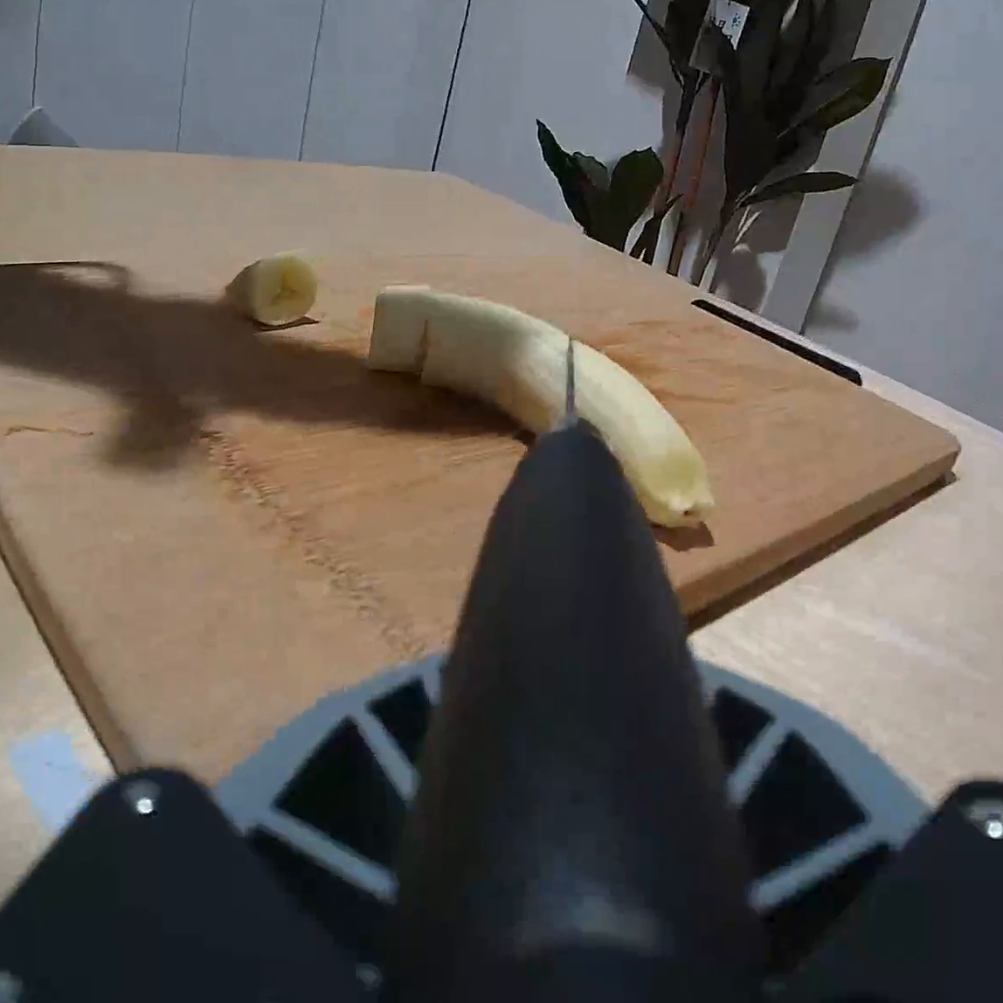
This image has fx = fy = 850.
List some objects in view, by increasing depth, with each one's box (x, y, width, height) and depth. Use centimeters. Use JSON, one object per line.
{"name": "banana slice", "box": [367, 285, 347, 240], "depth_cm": 27.5}
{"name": "banana slice", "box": [226, 252, 92, 76], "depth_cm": 30.6}

